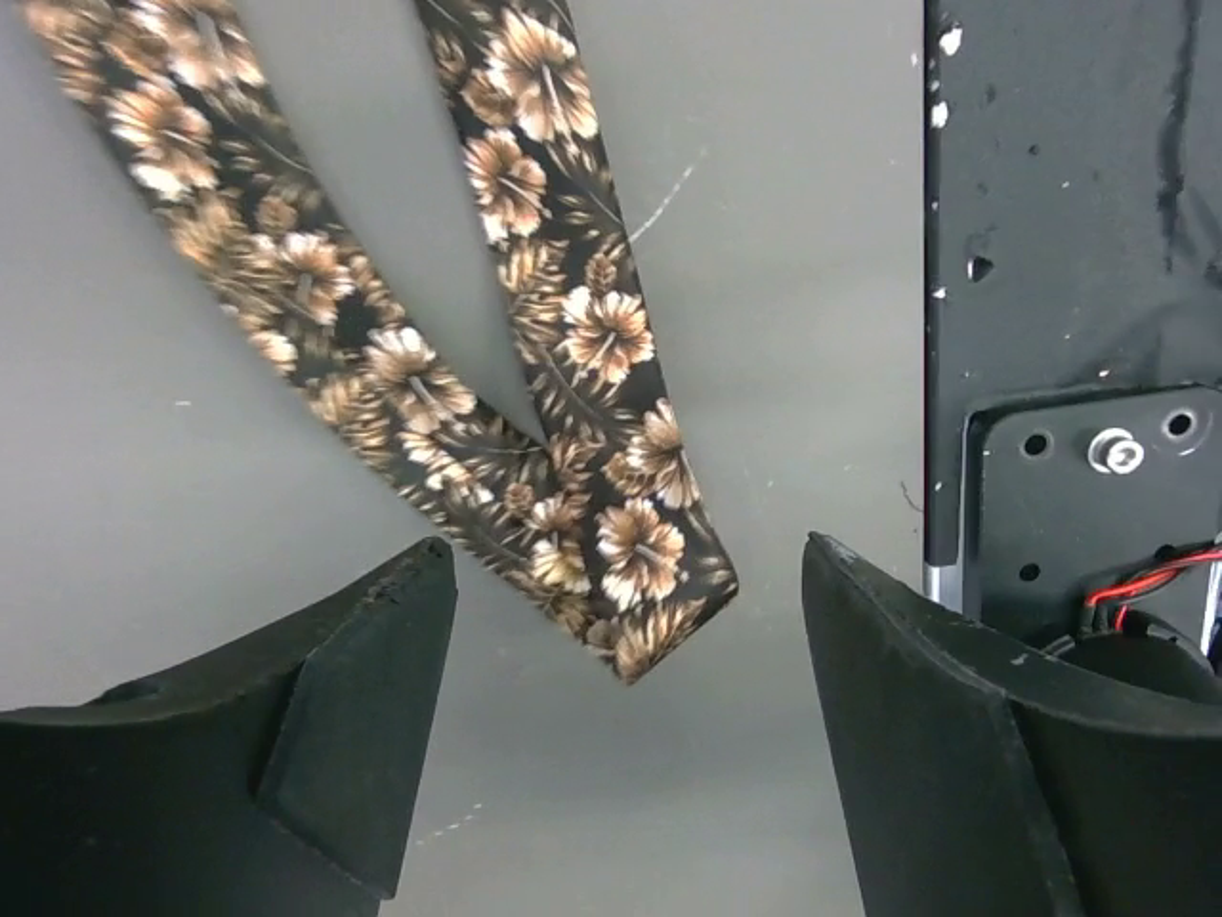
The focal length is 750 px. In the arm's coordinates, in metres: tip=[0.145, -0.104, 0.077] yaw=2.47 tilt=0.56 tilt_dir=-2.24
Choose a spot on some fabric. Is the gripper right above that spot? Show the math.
Fabric: pixel (587, 516)
Going straight down, the gripper lands at: (628, 481)
Error right in the picture ≈ -0.010 m
Error up in the picture ≈ -0.009 m
Picture right, in the arm's axes = (cos(yaw), sin(yaw)) = (cos(2.47), sin(2.47)) = (-0.783, 0.622)
Picture up, in the arm's axes = (-sin(yaw), cos(yaw)) = (-0.622, -0.783)
Move = error right × picture right + error up × picture up = -0.010 × (-0.783, 0.622) + (-0.009) × (-0.622, -0.783) = (0.013, 0.001) m
Goal = tip + move = (0.145, -0.104) + (0.013, 0.001) = (0.158, -0.103) m
Length of the move = √(0.013² + 0.001²) = 0.013 m
Lined up (within 0.02 m)? 0.013 < 0.02, so yes
